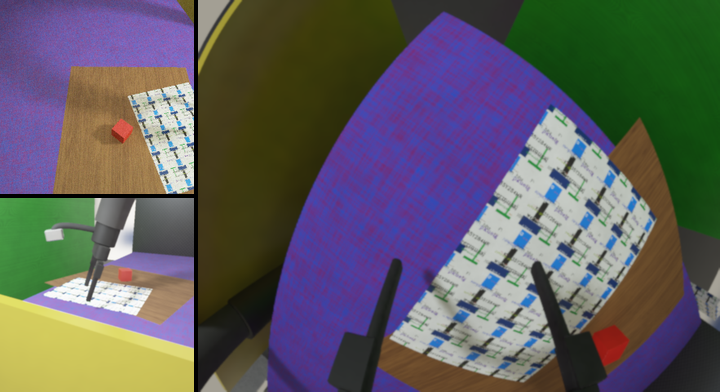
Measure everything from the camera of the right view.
nearer item, the point at (246, 267) vs the cube at (610, 343) ... the cube at (610, 343)
camera depth of the point at (568, 134) ... 17.1 centimetres
the point at (600, 231) camera range ... 18.5 centimetres
the point at (446, 299) z distance from camera ... 18.8 centimetres
the point at (517, 141) distance from lens ... 17.1 centimetres
distance from camera to the point at (268, 146) ... 17.2 centimetres
